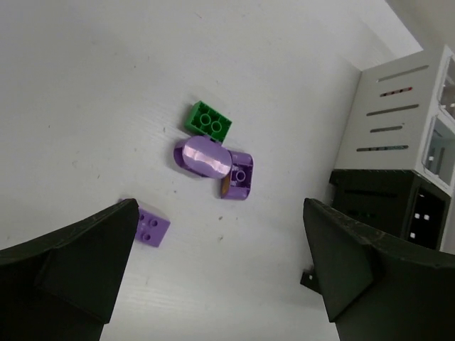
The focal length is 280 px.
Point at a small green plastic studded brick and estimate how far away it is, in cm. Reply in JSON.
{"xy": [204, 121], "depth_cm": 32.9}
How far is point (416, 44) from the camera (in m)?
0.574
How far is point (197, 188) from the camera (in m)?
0.341
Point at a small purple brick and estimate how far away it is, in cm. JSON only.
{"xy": [152, 226], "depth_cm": 29.3}
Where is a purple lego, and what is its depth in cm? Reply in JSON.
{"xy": [236, 185], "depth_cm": 34.8}
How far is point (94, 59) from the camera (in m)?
0.281
